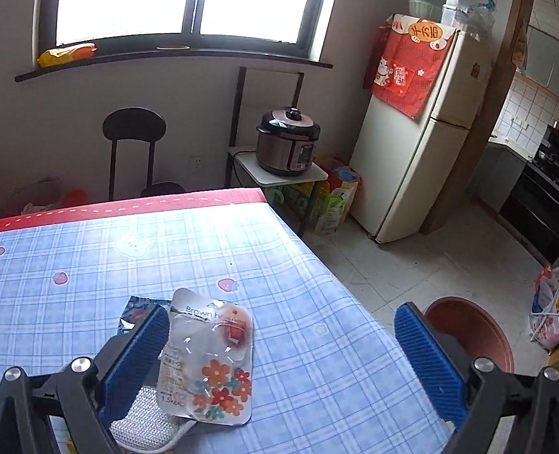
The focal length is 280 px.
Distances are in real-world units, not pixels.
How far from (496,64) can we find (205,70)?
5.543 feet

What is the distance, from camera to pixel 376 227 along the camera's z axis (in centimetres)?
169.6

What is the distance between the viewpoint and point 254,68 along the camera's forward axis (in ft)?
4.01

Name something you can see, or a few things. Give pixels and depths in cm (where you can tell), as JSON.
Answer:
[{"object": "wrapper", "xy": [209, 361], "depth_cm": 28.6}, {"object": "dark sachet", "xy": [135, 313]}]

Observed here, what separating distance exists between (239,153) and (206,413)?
1.29 m

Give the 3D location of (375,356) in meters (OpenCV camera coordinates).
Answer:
(0.121, 0.163, 0.313)

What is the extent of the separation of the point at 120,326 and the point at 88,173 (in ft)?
3.78

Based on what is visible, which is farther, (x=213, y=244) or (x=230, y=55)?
(x=230, y=55)

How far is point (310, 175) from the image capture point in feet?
4.38

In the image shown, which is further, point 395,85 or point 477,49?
point 395,85

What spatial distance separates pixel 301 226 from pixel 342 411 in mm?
1358

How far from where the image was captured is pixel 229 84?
4.000 ft

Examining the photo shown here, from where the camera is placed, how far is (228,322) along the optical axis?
0.33 meters

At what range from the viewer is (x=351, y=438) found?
9.79 inches

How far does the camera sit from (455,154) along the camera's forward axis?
147.9 centimetres

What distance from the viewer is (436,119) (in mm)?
1181

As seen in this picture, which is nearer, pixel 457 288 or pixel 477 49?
pixel 477 49

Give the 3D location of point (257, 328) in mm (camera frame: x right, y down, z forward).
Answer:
(-29, 133, 353)
